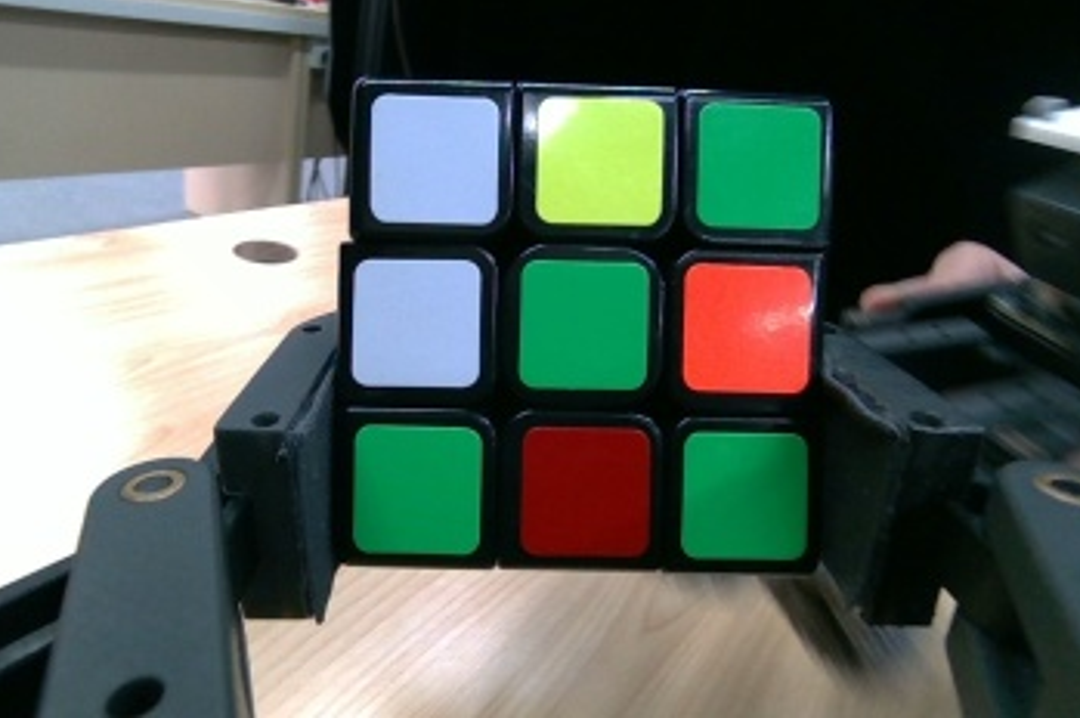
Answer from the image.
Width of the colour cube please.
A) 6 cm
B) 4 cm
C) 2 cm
A
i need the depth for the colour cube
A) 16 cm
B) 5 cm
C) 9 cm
C
